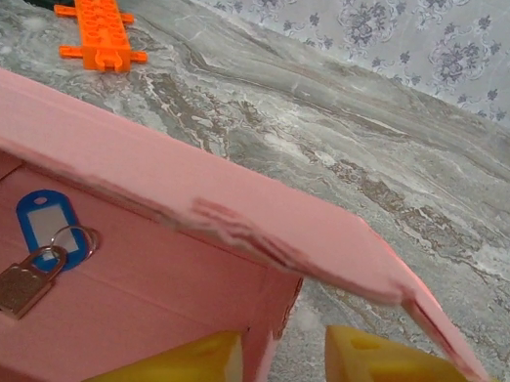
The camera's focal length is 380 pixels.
Input: Scanning the photo from top to bottom, which of the blue tag at pixel (47, 220) or the padlock at pixel (15, 284) would you reach last?
Options: the padlock | the blue tag
Output: the padlock
Input: If a hook dragged the blue tag at pixel (47, 220) horizontally until it lined up with the picture's centre, would it move left or right?
Options: left | right
Output: right
Input: If objects were handed over in order from the top of the image to the bottom, which of the padlock at pixel (15, 284) or the blue tag at pixel (47, 220) would be handed over first?
Options: the blue tag | the padlock
Output: the blue tag
